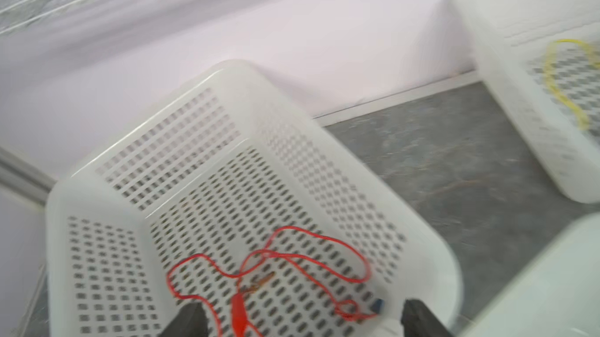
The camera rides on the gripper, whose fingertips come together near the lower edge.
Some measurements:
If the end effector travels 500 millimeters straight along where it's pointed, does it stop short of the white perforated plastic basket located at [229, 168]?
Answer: No
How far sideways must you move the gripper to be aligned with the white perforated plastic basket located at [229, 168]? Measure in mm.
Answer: Left 90 millimeters
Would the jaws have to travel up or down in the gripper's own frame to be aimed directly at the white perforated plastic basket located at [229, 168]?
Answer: Down
